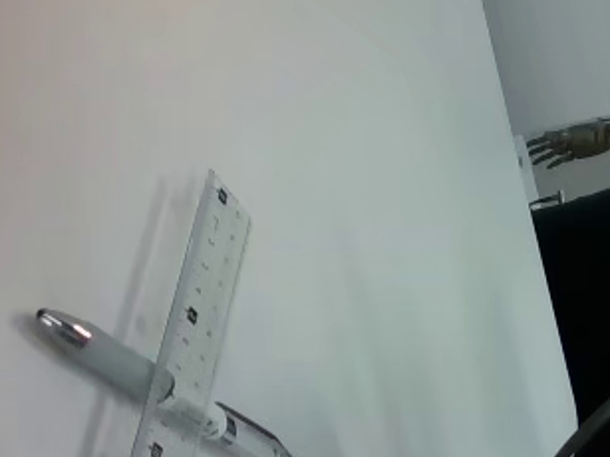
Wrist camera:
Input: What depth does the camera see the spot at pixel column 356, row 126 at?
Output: 55.3cm
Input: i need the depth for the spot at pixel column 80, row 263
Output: 37.0cm
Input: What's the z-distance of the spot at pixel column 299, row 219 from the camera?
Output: 49.2cm
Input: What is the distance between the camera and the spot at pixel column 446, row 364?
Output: 60.0cm
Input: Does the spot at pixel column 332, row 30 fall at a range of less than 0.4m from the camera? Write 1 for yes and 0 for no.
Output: 0
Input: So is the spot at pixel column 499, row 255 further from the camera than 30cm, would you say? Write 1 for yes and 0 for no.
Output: 1
